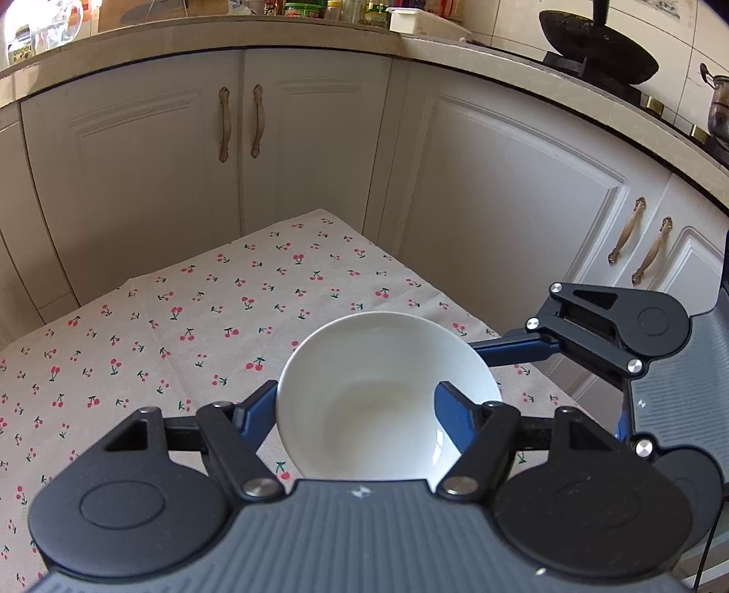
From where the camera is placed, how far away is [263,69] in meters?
0.461

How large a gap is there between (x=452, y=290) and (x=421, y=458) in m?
0.704

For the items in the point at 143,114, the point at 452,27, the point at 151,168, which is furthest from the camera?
the point at 452,27

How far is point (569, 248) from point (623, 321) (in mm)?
516

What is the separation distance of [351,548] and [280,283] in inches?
12.54

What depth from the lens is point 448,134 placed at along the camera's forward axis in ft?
2.084

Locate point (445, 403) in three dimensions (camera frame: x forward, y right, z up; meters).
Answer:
(0.135, 0.035, -0.040)

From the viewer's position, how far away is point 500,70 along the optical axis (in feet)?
1.449

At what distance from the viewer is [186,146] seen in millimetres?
465

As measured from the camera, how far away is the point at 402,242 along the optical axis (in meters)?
0.873

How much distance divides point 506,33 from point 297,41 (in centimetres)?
79.5

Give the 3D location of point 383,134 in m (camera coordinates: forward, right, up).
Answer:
(0.756, 0.054, 0.421)

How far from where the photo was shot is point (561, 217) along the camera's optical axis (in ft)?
1.766

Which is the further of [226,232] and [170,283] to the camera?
[226,232]

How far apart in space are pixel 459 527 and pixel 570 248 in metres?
0.648

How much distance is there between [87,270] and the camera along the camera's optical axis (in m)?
0.445

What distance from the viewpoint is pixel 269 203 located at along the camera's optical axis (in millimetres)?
670

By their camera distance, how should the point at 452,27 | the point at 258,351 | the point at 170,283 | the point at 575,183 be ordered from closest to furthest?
the point at 258,351 → the point at 170,283 → the point at 575,183 → the point at 452,27

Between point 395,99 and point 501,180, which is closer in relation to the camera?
point 501,180

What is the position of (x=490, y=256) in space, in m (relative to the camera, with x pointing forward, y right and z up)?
(0.697, 0.281, 0.109)

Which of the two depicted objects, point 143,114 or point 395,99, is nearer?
point 143,114

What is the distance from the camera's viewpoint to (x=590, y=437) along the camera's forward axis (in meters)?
0.072

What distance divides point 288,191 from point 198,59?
352 millimetres
